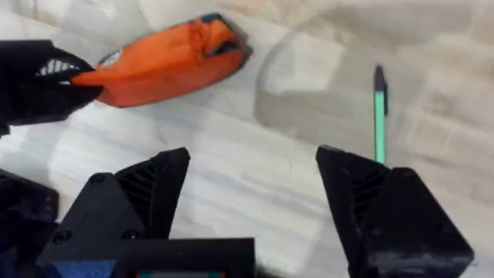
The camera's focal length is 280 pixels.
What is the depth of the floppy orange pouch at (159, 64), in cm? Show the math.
Real size ≈ 7.7 cm
Endpoints: (149, 36), (172, 96)
Apparent size = √((172 - 149)² + (96 - 36)²) = 64 px
Depth = focal length × real size / apparent size = 280 × 7.7 / 64 = 33.7 cm
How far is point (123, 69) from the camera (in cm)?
32.7
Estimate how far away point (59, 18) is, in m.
0.417
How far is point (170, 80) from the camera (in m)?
0.334
